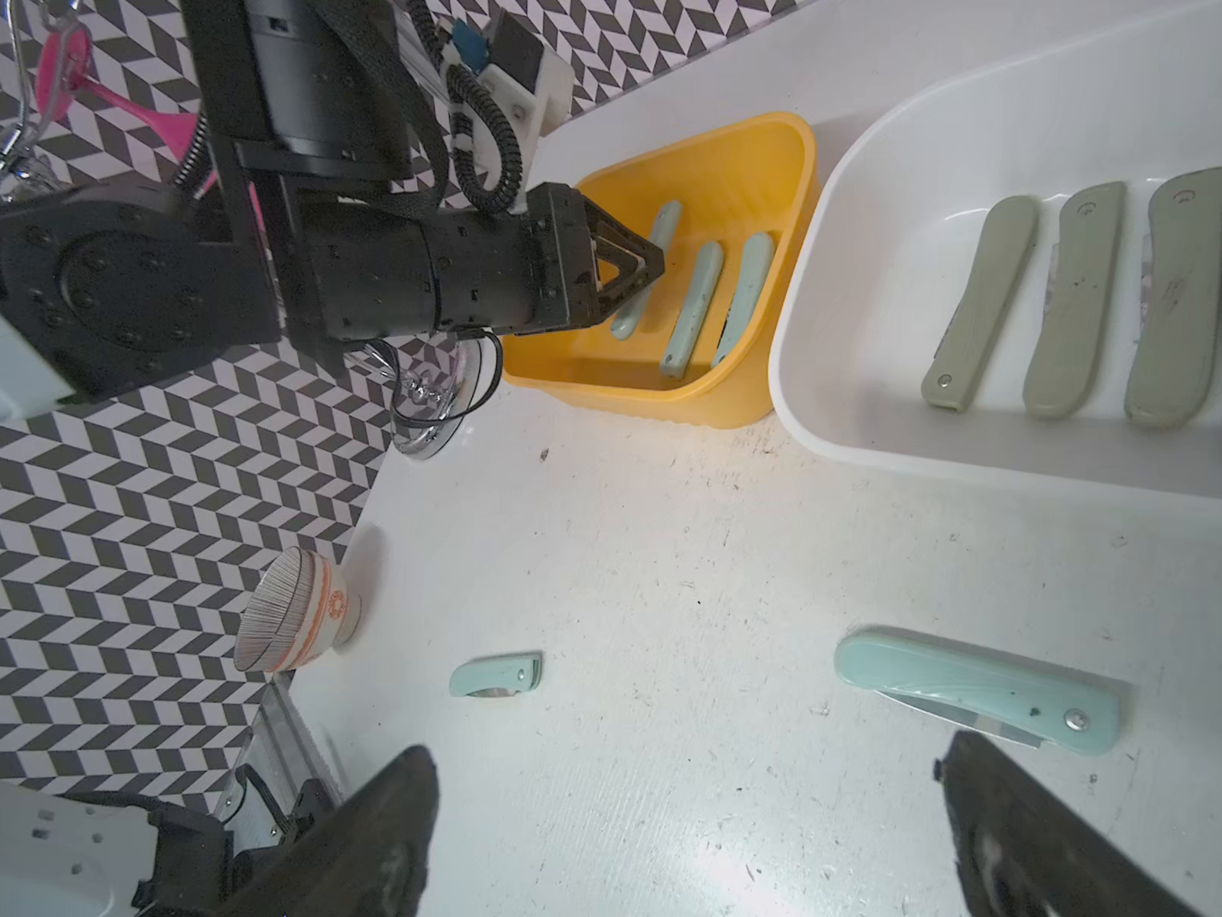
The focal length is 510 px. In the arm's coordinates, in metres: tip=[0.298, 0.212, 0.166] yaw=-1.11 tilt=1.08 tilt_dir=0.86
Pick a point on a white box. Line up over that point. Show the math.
White box: pixel (880, 277)
Going straight down, the gripper lands at: (895, 768)
Gap right in the picture: about 0.043 m, ignoring height (the point only appears left of the landing spot because of the viewpoint)
Gap up in the picture: about 0.228 m
Picture right, in the arm's axes = (cos(yaw), sin(yaw)) = (cos(-1.11), sin(-1.11)) = (0.445, -0.896)
Picture up, in the arm's axes = (-sin(yaw), cos(yaw)) = (0.896, 0.445)
Move = gap right * picture right + gap up * picture up = 0.043 * (0.445, -0.896) + 0.228 * (0.896, 0.445) = (0.223, 0.063) m
New position = tip + move = (0.298, 0.212) + (0.223, 0.063) = (0.521, 0.275) m
Distance to move = sqrt(0.223^2 + 0.063^2) = 0.232 m
Lined up before the move (within 0.02 m)? 0.232 >= 0.02, so no
